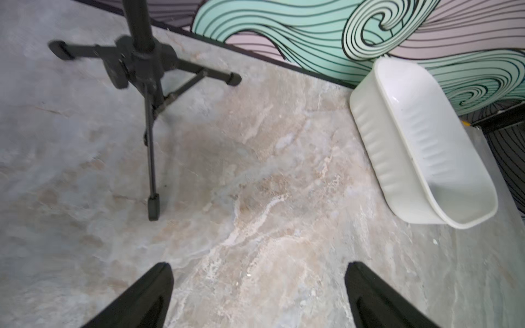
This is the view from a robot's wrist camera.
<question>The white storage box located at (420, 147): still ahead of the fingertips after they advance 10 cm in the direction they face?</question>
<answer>Yes.</answer>
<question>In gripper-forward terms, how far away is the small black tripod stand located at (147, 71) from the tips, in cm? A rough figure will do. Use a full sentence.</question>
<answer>Looking down the gripper's axis, the fingertips are behind the small black tripod stand located at (147, 71) by 10 cm.</answer>
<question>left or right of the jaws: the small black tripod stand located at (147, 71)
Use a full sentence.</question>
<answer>Measured against the claw, the small black tripod stand located at (147, 71) lies left.</answer>
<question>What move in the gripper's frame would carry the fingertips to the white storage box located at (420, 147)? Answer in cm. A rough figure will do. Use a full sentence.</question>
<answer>It's 32 cm right, 4 cm down and 27 cm forward in the gripper's frame.</answer>
